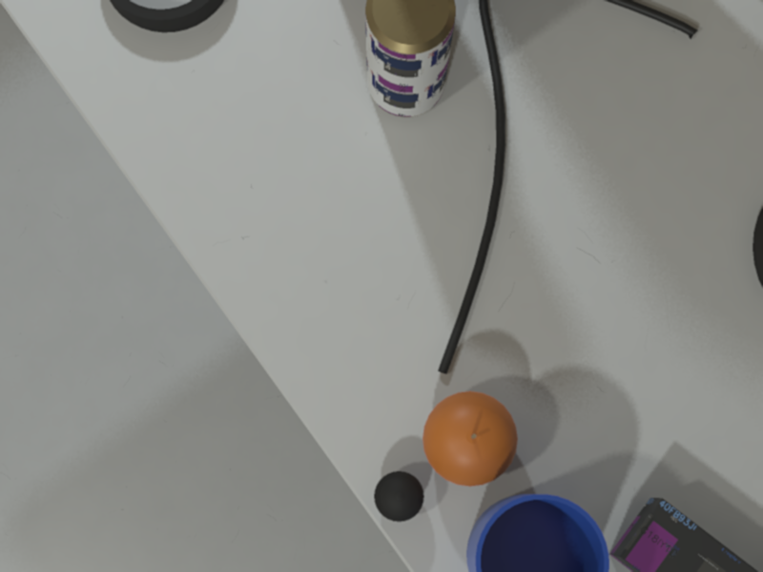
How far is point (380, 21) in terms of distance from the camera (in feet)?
2.430

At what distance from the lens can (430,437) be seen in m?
0.792

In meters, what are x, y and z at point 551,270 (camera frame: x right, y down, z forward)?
(0.114, -0.011, 0.853)

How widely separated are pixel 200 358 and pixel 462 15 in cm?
68.0

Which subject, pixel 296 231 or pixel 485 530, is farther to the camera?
pixel 296 231

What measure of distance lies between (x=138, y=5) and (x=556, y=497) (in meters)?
0.424

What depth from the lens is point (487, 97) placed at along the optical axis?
0.872 m

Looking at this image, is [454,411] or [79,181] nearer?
[454,411]

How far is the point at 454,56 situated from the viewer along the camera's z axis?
877mm

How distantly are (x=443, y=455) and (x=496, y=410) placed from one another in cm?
4.3

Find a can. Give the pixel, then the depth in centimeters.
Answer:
[408,52], 74.1 centimeters

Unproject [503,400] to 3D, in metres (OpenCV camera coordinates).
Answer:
(0.080, 0.076, 0.839)

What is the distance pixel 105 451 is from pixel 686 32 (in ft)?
2.760

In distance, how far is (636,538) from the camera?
0.788m

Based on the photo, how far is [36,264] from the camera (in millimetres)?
1466

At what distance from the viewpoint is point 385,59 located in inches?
30.08

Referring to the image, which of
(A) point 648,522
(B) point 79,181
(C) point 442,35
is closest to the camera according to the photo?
(C) point 442,35

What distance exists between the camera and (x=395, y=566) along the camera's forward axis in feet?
4.631
